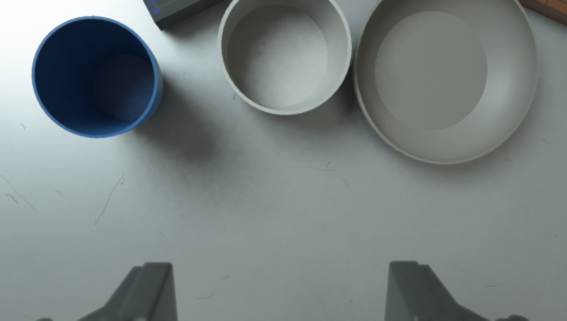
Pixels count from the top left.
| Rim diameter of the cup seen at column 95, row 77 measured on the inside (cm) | 6.0 cm |
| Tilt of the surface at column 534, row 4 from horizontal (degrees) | 89 degrees |
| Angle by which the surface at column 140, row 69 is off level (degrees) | 0 degrees |
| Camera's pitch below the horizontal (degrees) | 81 degrees |
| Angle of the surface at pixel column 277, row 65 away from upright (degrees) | 90 degrees |
